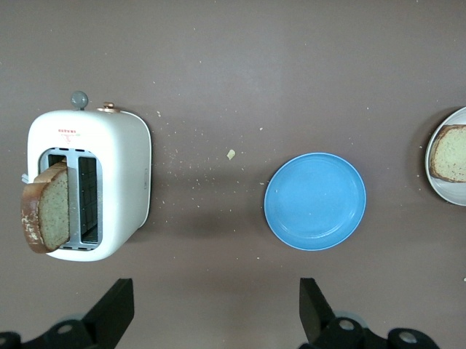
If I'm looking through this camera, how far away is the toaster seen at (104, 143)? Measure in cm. 38.4 cm
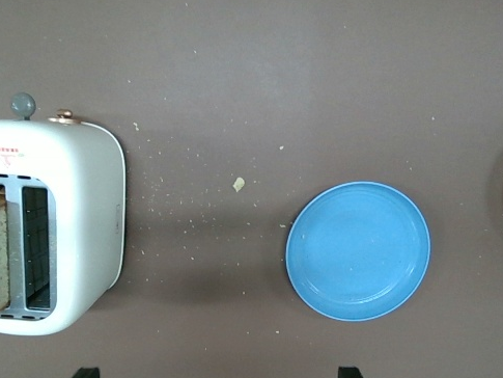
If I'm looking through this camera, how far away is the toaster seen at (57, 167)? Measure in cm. 38.5 cm
